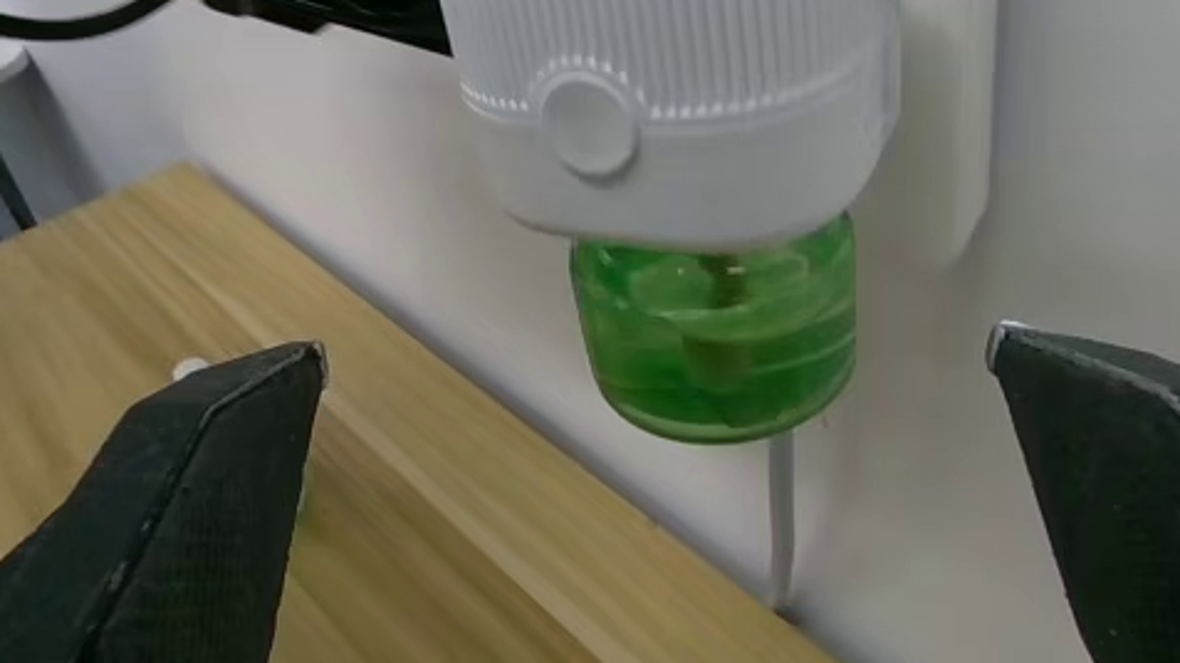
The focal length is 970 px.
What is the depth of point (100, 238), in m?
0.57
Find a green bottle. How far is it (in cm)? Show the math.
Location: (669, 357)
Edge pixels: (589, 349), (855, 322)
Apparent size = sqrt((855 - 589)^2 + (349 - 322)^2) = 267 px
Physical size: about 4.1 cm
Distance = focal length * physical size / apparent size = 970 * 4.1 / 267 = 14.9 cm
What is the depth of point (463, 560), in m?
0.36
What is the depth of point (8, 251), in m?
0.57
